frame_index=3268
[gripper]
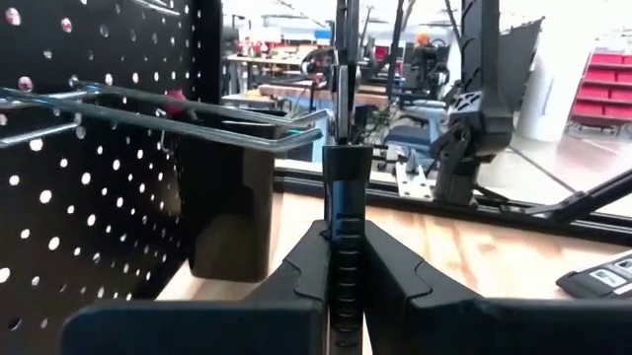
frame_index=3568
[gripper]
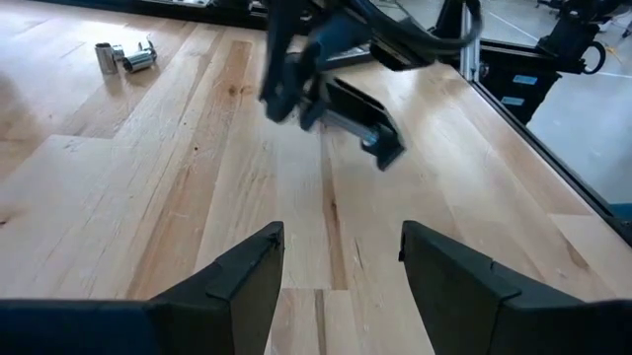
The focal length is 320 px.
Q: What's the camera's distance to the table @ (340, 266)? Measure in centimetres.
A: 19.3 centimetres
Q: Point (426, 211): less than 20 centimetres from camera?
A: no
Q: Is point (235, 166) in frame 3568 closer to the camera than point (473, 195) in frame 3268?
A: yes
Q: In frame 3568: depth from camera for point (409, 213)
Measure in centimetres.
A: 23.7 centimetres
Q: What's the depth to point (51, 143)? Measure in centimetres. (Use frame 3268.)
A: 14.7 centimetres
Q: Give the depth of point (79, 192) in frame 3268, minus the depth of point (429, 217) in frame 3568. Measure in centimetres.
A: -6.7 centimetres
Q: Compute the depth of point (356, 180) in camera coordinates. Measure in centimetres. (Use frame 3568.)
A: 25.7 centimetres
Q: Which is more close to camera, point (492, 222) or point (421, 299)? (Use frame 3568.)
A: point (421, 299)
